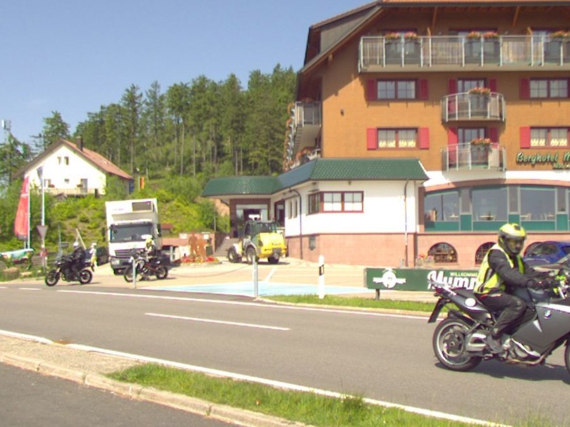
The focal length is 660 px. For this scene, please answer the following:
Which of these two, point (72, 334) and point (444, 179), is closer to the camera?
point (72, 334)

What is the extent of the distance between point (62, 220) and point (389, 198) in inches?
1676

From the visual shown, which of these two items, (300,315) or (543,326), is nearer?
(543,326)

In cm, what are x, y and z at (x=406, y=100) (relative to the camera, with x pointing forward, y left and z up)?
(4003, -730, 658)

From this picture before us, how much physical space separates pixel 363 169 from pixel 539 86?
1238 cm

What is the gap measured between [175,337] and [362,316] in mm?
4956

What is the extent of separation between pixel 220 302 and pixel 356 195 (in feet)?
70.3

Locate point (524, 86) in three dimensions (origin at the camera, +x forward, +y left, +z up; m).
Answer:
(39.96, -14.33, 7.35)

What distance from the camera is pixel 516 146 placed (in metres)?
39.8

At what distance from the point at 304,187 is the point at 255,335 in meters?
29.7

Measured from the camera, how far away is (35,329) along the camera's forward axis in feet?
38.0

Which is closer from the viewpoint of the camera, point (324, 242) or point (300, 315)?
point (300, 315)

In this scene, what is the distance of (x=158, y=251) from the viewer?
2833 centimetres

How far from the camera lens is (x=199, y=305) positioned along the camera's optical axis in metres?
16.8

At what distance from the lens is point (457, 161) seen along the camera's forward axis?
38.6 m

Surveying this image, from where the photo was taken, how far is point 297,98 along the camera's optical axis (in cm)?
4392

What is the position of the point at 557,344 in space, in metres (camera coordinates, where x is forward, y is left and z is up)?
(6.78, -2.79, -1.31)

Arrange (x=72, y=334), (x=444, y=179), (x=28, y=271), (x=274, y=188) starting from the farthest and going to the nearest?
(x=274, y=188) > (x=444, y=179) > (x=28, y=271) > (x=72, y=334)

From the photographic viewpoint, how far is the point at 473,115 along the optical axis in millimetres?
38690

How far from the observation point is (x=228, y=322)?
12.7 metres

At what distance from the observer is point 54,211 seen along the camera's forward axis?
71130mm

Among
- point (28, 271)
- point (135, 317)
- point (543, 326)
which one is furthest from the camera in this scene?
point (28, 271)

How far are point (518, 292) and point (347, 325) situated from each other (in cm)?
548
